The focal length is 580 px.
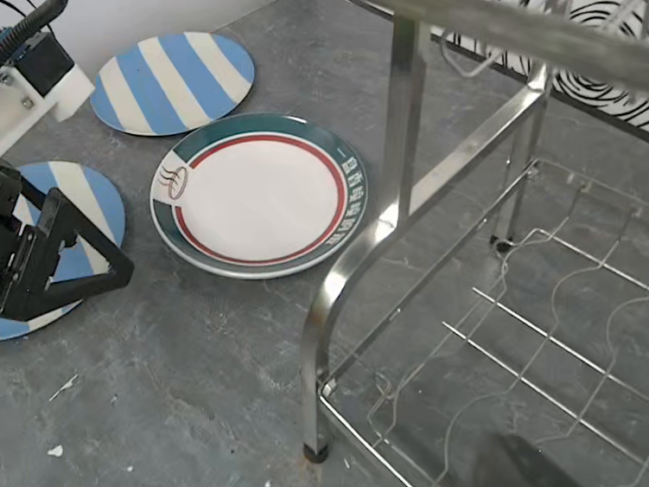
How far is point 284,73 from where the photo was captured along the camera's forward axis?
2.255ft

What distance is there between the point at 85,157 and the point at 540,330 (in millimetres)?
447

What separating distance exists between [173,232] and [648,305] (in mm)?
368

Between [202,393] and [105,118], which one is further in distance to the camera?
[105,118]

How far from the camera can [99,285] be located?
0.338 meters

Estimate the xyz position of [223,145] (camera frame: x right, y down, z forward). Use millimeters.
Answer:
(-107, -95, 590)

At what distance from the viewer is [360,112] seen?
64.1 cm

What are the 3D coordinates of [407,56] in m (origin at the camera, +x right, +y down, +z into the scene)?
(0.035, -0.079, 0.263)

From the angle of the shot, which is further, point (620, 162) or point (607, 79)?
point (620, 162)

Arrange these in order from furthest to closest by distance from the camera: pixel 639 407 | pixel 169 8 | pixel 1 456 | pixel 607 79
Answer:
pixel 169 8
pixel 639 407
pixel 1 456
pixel 607 79

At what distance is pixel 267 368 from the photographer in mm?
453

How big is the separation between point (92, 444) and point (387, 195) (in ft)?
0.871

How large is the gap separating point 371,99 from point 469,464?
1.195 ft

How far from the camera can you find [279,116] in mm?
599

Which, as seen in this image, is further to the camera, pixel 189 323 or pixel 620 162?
pixel 620 162

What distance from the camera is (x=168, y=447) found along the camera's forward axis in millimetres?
413

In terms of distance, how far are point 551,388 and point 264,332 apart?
0.651 feet

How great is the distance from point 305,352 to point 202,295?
17.7cm

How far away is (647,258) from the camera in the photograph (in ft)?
1.737

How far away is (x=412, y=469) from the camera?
417mm

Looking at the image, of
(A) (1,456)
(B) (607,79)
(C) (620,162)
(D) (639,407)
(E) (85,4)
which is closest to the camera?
(B) (607,79)

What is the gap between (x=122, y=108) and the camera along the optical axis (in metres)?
0.632

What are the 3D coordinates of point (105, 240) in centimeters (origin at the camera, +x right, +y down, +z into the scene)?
(-13.1, -0.1, 33.1)
